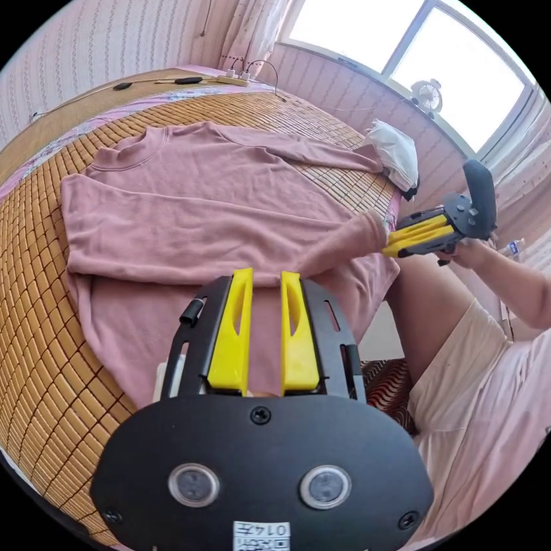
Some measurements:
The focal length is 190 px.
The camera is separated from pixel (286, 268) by 0.299 meters.
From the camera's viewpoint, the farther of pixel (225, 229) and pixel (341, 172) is pixel (341, 172).
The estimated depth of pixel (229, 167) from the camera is 0.374 meters.
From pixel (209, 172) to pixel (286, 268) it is 0.271 meters.
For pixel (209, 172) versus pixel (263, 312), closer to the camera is pixel (263, 312).
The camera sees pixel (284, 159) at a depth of 0.451 meters.
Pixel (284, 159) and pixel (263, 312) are 0.416 meters apart.
